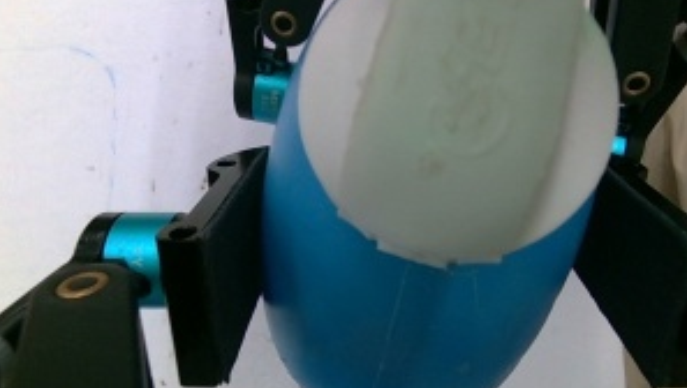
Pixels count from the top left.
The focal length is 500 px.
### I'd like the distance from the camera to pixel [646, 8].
4.1 inches

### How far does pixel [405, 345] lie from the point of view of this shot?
3.2 inches

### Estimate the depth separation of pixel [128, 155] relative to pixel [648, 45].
7.7 inches

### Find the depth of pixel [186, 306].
3.1 inches

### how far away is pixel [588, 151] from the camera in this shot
2.9 inches

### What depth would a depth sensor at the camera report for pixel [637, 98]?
4.6 inches

